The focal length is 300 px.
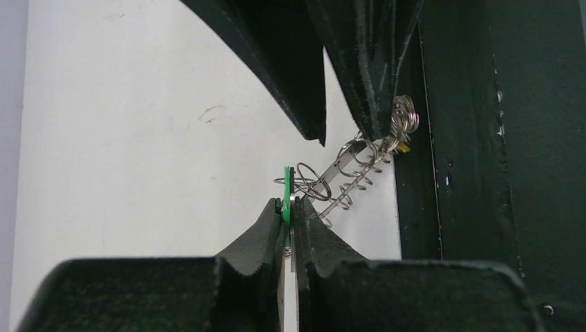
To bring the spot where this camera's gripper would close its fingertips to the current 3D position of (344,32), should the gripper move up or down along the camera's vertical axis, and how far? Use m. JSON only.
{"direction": "up", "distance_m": 0.060}

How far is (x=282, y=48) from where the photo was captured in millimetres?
121

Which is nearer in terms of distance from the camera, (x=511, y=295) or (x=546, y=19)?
(x=511, y=295)

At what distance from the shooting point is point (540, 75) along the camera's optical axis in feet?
0.88

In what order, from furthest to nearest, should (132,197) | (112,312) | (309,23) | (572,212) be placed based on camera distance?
(132,197) > (572,212) > (309,23) > (112,312)

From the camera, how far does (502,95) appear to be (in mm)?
277

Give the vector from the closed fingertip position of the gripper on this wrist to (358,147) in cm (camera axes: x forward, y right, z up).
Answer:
(17.6, 6.8, 4.1)

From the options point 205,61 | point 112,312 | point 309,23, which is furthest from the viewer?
point 205,61

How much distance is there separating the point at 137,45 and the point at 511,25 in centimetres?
50.0

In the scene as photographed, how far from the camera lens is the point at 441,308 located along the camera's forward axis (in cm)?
3.1

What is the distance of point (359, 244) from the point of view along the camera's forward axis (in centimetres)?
31.7

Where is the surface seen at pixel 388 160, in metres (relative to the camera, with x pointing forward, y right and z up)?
(0.313, 0.095, 0.009)

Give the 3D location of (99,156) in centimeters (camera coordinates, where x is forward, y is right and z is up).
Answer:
(48.8, -32.5, 2.0)

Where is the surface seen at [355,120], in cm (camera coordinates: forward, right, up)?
(11.7, 2.3, 1.9)

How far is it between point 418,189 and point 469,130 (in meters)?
0.07

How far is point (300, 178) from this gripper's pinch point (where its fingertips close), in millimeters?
193

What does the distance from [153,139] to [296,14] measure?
38.3cm

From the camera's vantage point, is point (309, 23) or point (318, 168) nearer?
point (309, 23)

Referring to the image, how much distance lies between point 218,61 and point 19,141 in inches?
18.86

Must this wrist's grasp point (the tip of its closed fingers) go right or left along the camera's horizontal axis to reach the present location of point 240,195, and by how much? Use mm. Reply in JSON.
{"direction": "left", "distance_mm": 70}

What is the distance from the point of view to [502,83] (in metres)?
0.28

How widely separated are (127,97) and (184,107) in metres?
0.12

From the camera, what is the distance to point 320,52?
141mm

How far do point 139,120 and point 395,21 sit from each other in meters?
0.45

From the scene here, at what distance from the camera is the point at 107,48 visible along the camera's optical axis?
19.79 inches

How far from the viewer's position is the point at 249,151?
1.240ft
